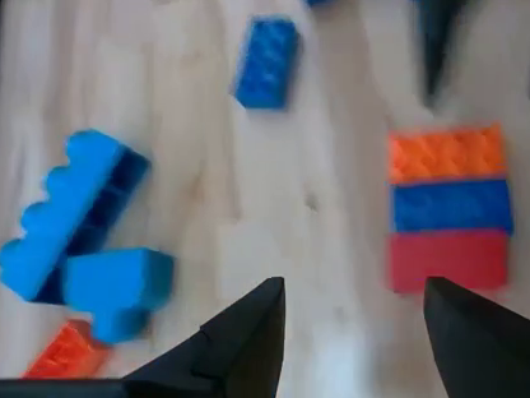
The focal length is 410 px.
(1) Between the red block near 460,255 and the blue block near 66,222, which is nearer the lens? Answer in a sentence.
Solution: It's the red block.
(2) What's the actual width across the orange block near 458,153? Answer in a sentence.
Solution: That'd be about 0.029m.
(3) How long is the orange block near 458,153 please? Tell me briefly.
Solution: Roughly 0.063m at its longest.
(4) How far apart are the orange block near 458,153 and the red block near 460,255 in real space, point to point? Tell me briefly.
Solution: Straight line: 0.061m.
